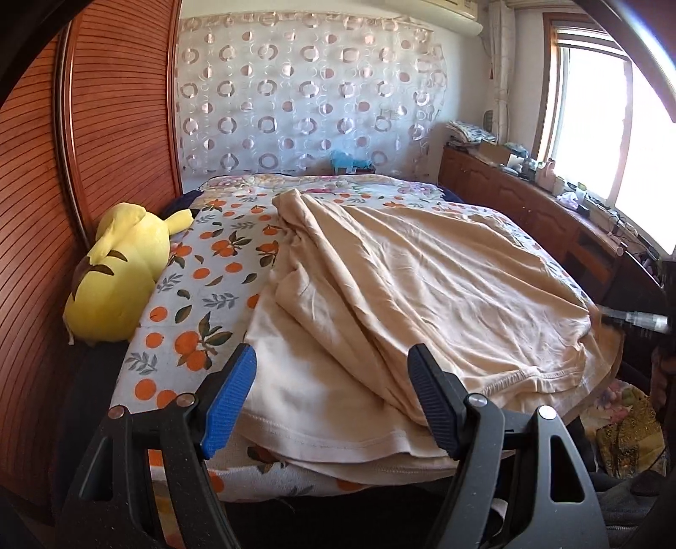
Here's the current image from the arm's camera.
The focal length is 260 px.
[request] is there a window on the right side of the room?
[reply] yes, on the right
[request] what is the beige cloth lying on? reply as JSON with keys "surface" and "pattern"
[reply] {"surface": "bed", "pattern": "orange fruit and leaves on white"}
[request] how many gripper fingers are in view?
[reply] two
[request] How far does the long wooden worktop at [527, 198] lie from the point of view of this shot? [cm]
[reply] 124.3
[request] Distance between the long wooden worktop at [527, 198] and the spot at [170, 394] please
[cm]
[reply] 185.6
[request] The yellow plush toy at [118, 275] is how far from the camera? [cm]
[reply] 40.5
